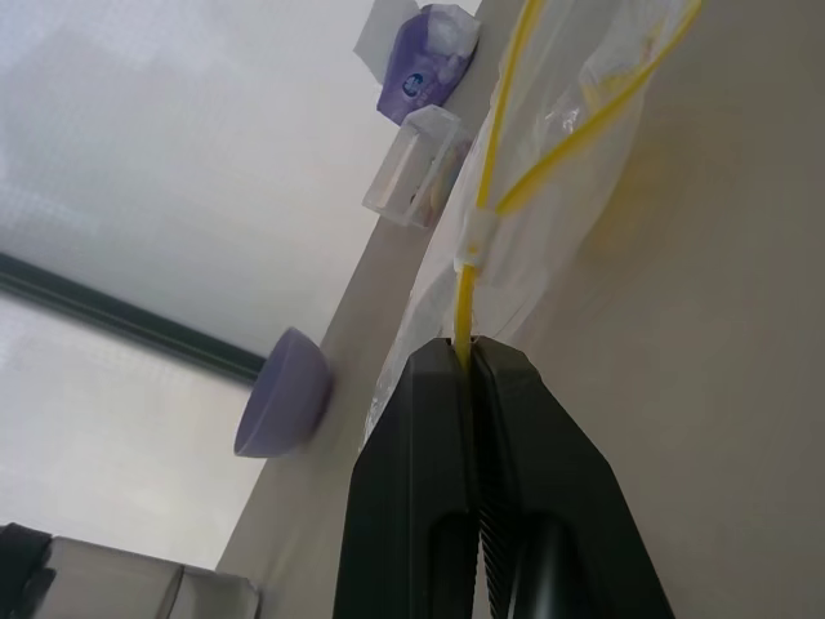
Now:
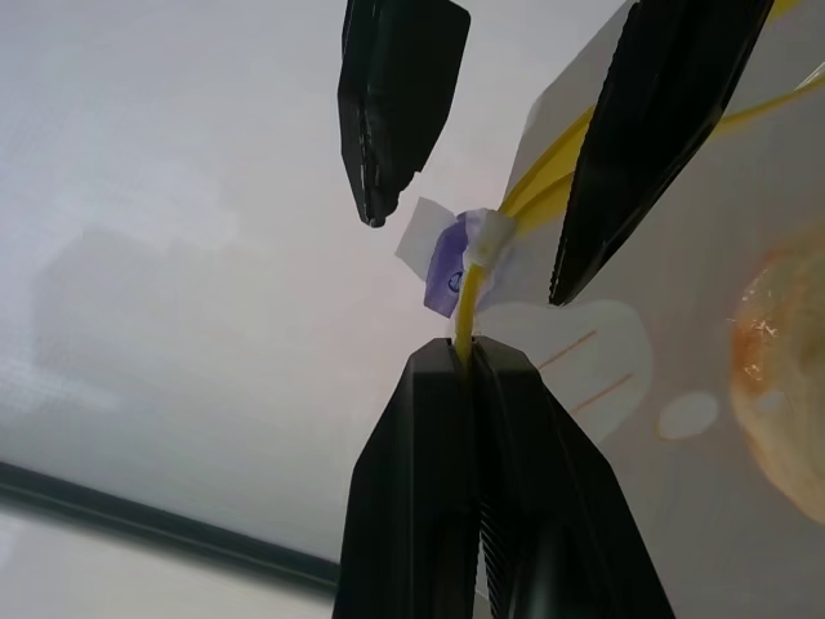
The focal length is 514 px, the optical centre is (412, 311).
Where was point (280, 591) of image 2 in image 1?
[214, 385]
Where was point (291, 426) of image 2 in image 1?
[234, 231]
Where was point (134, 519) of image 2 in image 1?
[69, 302]
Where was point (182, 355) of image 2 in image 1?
[116, 139]
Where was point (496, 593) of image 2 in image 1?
on the gripper
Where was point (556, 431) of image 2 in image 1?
on the gripper
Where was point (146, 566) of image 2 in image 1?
[82, 348]
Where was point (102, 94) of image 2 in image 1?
out of view
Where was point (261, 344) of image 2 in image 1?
[203, 140]
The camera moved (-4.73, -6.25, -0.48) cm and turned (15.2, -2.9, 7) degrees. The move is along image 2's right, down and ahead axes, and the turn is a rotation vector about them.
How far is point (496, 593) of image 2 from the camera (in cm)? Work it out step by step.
Match in image 1: it moves with the camera, so can't triangulate
Depth by eye ~ 6.5 cm
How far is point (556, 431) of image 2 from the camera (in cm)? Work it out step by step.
Match in image 1: it moves with the camera, so can't triangulate
Depth by eye ~ 6.7 cm
